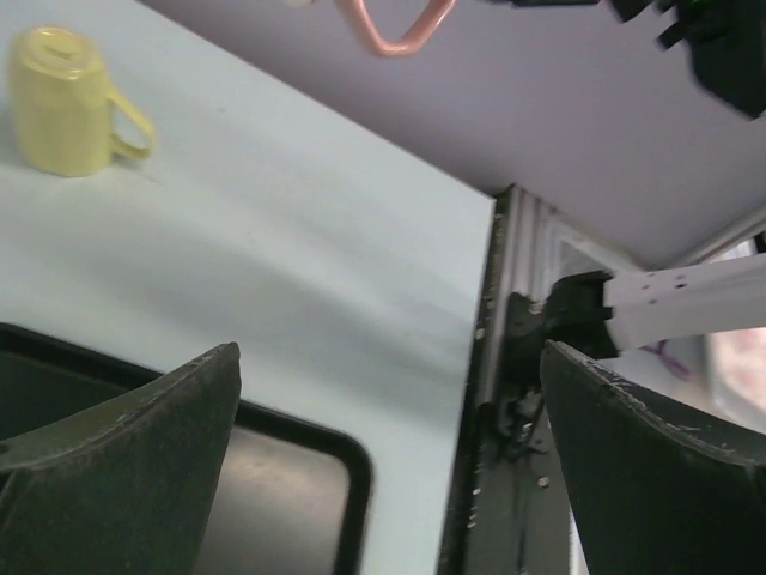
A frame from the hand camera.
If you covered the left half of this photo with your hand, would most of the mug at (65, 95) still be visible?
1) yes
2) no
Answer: 2
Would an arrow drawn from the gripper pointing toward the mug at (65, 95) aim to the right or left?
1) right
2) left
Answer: 2
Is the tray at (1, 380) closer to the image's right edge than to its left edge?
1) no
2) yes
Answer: 1
